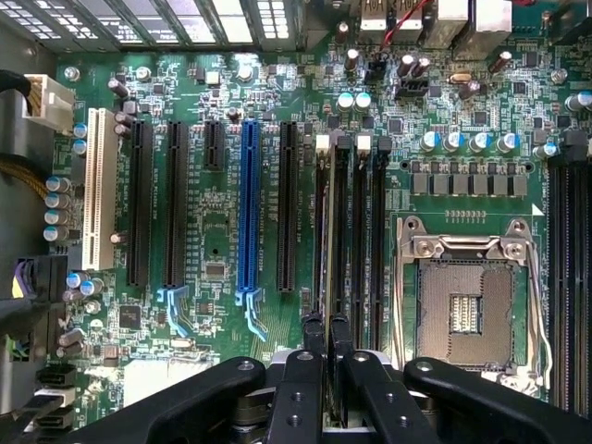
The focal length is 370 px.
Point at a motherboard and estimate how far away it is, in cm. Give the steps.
Location: (274, 189)
Edge pixels: (51, 238), (552, 208)
Span in pixels = √((552 - 51)² + (238 - 208)²) = 502 px
True span ≈ 27.0 cm
Distance = focal length · true span / span in pixels = 370 · 27.0 / 502 = 19.9 cm
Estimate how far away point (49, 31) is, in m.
0.187
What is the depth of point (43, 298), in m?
0.186
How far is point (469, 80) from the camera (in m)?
0.194
